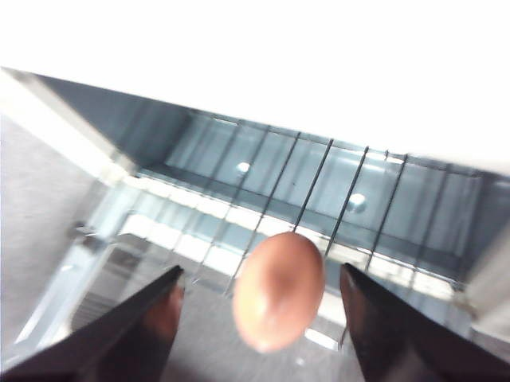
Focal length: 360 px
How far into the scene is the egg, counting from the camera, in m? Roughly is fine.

0.16

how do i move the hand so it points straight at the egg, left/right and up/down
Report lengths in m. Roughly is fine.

right: 0.01; down: 0.03

